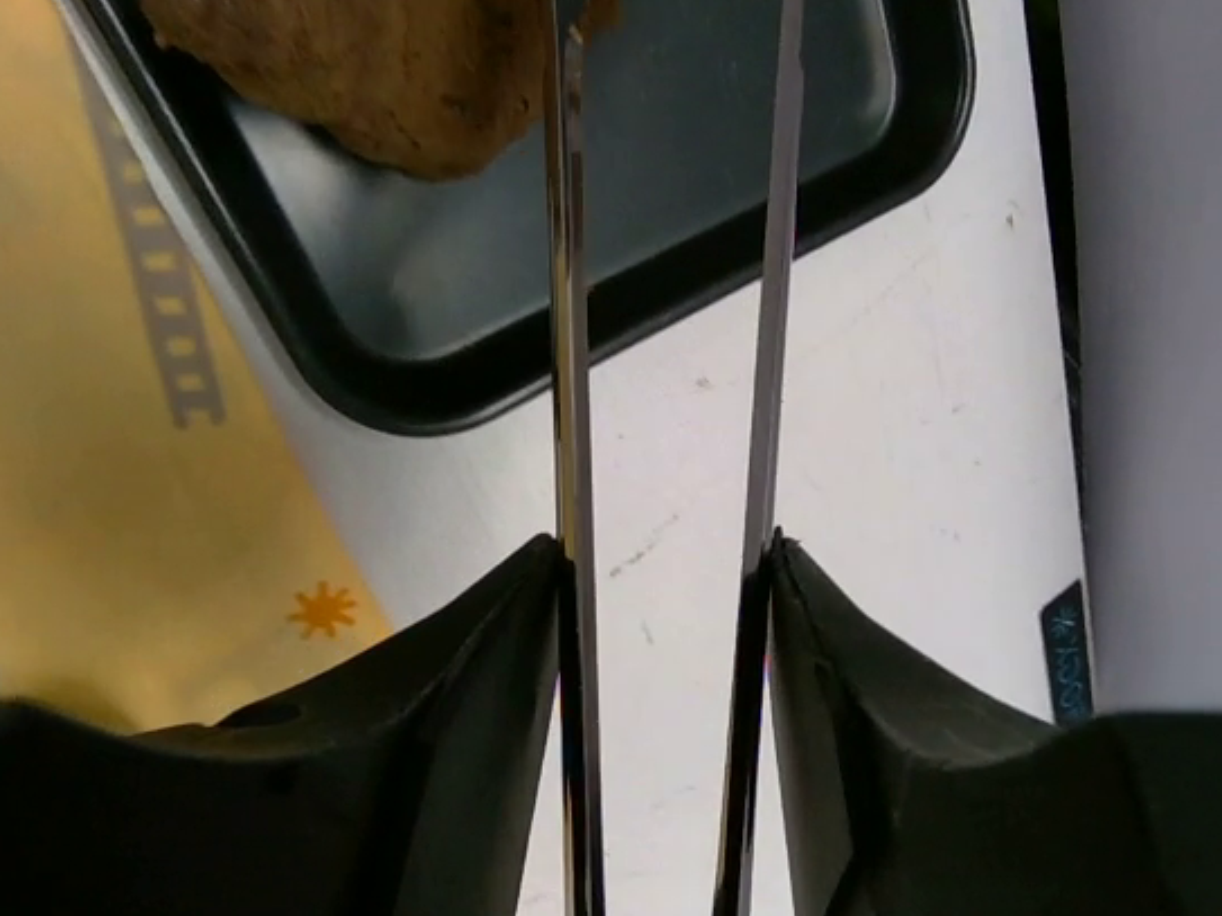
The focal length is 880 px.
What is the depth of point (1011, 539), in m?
0.428
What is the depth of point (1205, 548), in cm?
41.0
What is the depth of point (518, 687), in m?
0.111
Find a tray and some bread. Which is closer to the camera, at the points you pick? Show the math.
Tray: at (397, 286), depth ≈ 24.7 cm
Bread: at (381, 21), depth ≈ 17.4 cm
Comparison: 17.4 < 24.7
Closer to the camera: bread
